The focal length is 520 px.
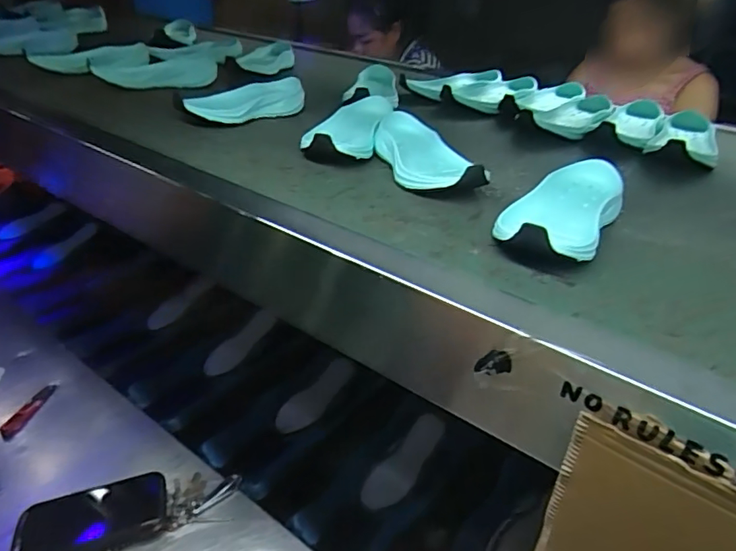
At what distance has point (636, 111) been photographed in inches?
31.41

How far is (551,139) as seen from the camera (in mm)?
717

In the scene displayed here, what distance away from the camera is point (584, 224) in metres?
0.45

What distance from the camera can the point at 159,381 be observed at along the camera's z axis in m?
0.92

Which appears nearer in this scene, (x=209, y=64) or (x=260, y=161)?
(x=260, y=161)

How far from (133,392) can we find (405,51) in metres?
1.30

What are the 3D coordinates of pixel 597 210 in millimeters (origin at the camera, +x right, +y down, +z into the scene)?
(204, -58, 467)

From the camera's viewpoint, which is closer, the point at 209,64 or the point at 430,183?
the point at 430,183

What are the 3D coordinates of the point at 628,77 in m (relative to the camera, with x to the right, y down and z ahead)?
(0.627, -0.476, 1.260)

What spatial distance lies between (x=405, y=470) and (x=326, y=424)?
15.3cm

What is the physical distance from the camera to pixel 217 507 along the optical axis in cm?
66.1

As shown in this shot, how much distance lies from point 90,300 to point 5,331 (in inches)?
7.05

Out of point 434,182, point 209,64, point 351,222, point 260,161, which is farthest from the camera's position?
point 209,64

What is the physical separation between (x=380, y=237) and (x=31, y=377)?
705 millimetres

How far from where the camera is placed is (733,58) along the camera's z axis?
1180 mm

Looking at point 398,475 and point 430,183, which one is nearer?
point 430,183

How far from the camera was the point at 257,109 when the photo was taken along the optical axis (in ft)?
2.37

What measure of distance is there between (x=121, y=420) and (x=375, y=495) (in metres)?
0.39

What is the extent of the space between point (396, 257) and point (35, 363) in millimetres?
755

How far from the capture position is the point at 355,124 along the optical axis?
68.2cm

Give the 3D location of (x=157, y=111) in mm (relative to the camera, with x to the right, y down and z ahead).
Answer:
(-288, -225, 717)

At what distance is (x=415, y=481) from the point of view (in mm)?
747

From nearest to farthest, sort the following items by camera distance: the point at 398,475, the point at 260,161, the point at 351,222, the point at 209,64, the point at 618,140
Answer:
1. the point at 351,222
2. the point at 260,161
3. the point at 618,140
4. the point at 398,475
5. the point at 209,64
